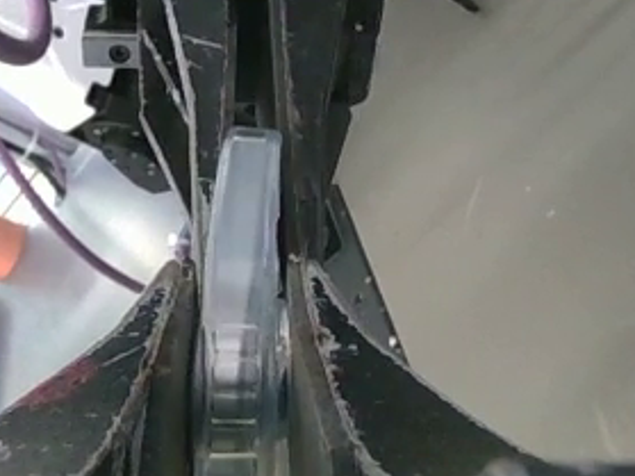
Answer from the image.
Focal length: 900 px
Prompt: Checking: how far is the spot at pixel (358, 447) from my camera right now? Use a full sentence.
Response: Relative to the camera, the spot at pixel (358, 447) sits at a depth of 7.7 cm.

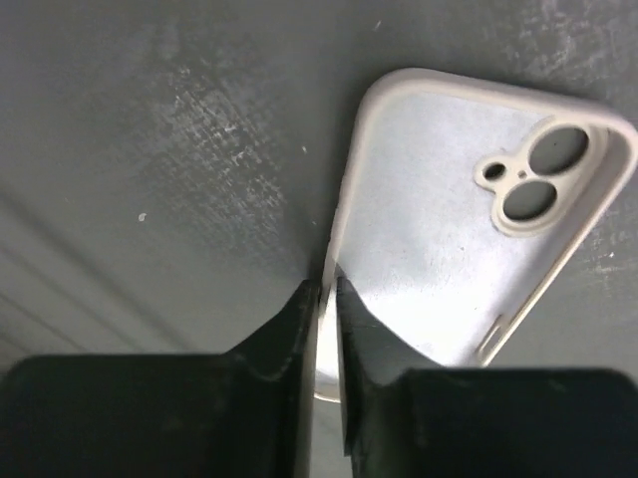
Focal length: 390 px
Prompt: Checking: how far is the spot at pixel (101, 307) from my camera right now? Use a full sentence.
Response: Relative to the camera, the spot at pixel (101, 307) sits at a depth of 16.6 cm.

